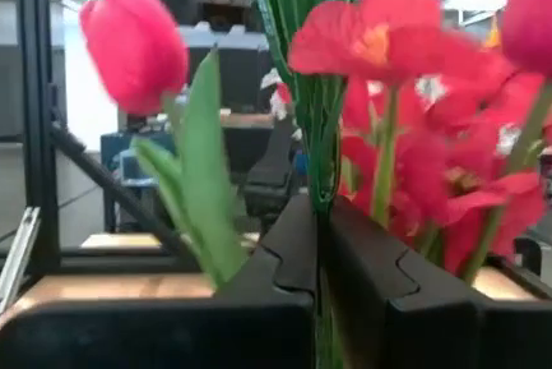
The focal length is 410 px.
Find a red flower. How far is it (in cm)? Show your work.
Pixel: (135, 44)
Endpoints: (95, 63), (175, 27)
Apparent size = √((175 − 95)² + (63 − 27)²) = 88 px
True size ≈ 2.8 cm
Depth = focal length × true size ÷ apparent size = 410 × 2.8 ÷ 88 = 13.0 cm
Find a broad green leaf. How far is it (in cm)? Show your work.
Pixel: (209, 198)
Endpoints: (183, 172), (226, 166)
Apparent size = √((226 − 183)² + (172 − 166)²) = 43 px
True size ≈ 1.3 cm
Depth = focal length × true size ÷ apparent size = 410 × 1.3 ÷ 43 = 12.4 cm
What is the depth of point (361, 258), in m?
0.07
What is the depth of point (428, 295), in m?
0.06
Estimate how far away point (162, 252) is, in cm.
68.4
